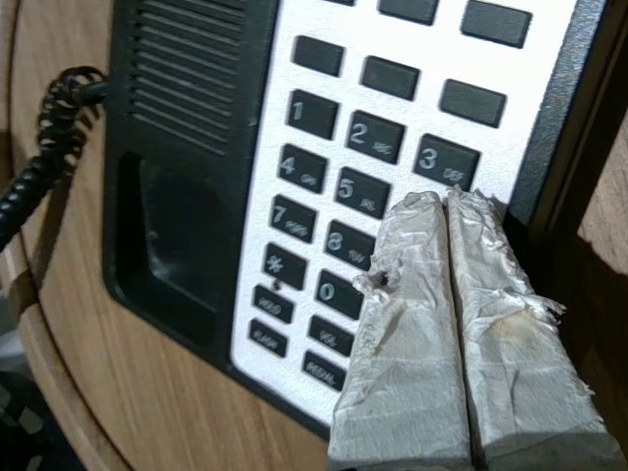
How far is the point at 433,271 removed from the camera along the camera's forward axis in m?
0.10

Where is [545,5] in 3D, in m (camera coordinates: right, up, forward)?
(0.048, 0.048, 0.109)

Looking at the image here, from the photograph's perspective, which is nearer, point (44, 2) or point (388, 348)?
point (388, 348)

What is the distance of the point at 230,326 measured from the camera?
19.0cm

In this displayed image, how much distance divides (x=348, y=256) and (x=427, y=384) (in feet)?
0.25

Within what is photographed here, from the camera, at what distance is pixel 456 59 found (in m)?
0.12

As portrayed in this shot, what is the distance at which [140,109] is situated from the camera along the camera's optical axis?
0.19 m

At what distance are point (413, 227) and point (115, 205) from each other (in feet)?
0.45

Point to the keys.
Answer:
[357, 130]

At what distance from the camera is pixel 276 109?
0.16 metres

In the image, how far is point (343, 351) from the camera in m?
0.16

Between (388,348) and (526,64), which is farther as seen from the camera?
(526,64)

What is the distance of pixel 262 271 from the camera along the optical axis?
17.5 cm

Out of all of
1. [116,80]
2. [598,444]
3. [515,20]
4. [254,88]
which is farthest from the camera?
[116,80]

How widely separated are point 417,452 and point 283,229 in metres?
0.10

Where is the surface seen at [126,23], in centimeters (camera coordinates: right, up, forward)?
(-6.0, 6.8, 18.9)

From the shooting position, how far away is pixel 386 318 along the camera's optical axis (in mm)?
89

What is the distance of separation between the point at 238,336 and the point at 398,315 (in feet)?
0.36
